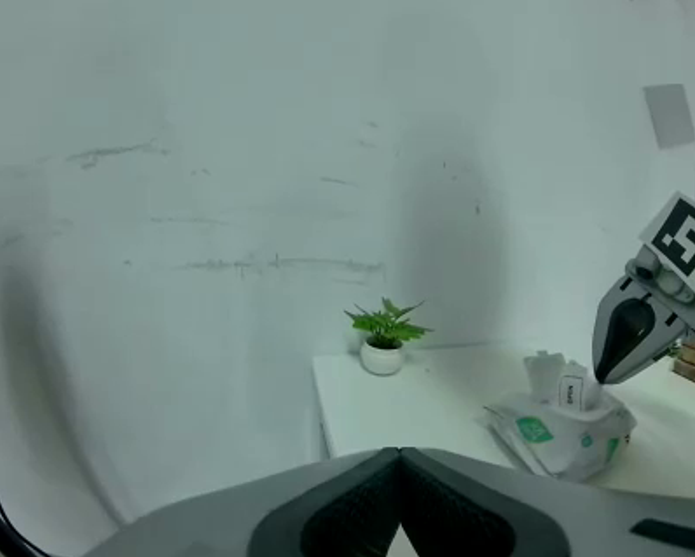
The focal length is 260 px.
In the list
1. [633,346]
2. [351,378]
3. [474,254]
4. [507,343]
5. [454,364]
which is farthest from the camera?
[507,343]

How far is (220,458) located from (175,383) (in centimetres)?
15.2

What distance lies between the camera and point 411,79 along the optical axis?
351 millimetres

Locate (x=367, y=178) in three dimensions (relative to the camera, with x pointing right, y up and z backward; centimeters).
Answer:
(2.5, 14.0, -36.5)

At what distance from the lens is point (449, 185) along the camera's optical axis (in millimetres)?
393

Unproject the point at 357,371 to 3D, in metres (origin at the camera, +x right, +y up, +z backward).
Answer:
(0.011, -0.127, -0.348)

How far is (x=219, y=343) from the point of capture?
0.350 metres

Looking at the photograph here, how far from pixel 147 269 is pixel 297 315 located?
0.210 meters

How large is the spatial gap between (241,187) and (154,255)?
0.141 meters

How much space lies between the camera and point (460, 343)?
0.443m

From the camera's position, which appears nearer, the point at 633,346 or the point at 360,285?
the point at 633,346

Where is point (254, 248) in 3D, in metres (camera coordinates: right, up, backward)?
(-0.122, 0.040, -0.345)

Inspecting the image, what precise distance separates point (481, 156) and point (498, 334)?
0.337 meters

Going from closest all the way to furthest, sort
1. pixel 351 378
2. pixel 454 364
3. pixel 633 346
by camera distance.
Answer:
pixel 633 346 < pixel 351 378 < pixel 454 364

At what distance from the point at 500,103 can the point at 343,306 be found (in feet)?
1.455

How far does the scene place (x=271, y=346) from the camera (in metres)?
0.367

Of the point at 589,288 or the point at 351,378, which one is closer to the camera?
the point at 351,378

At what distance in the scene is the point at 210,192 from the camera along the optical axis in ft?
1.059

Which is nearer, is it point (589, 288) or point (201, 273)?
point (201, 273)

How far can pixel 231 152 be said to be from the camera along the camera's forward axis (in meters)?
0.321

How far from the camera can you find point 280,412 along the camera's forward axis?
1.248ft

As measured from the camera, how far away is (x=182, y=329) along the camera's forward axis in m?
0.335

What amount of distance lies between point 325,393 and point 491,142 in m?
0.471
